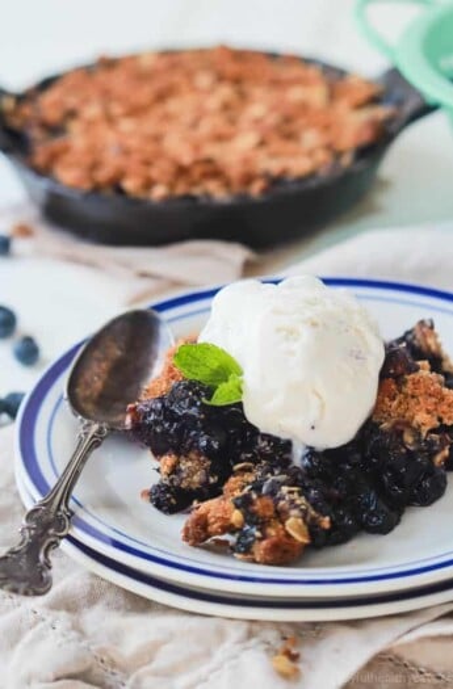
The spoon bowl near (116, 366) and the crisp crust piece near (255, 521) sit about thirteen centimetres from each other.
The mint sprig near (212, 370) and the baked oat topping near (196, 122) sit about thirty-three centimetres from each other.
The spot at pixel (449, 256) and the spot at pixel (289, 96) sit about twenty centimetres from each other.
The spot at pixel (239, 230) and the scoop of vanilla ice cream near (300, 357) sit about twenty-three centimetres from each other.
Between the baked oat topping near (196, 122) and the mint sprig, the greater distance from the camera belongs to the baked oat topping.
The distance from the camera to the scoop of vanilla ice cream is sixty-seven centimetres.
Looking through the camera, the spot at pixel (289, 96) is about one hundred centimetres away.
